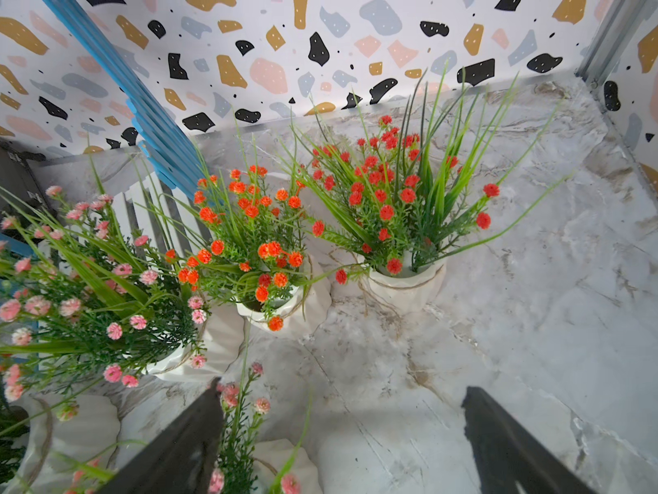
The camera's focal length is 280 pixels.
* **pixel <561, 147> → the orange-red plant at pixel <391, 205> length:** 32.7 cm
* **distance camera to the orange-red plant at pixel <391, 205>:** 17.3 cm
* **farther from camera (pixel <654, 308> vs pixel <561, 147>):** Pixel <561, 147>
* **camera range to pixel <115, 302>:** 21.4 cm
* **pixel <594, 66> z distance from camera:** 38.3 cm
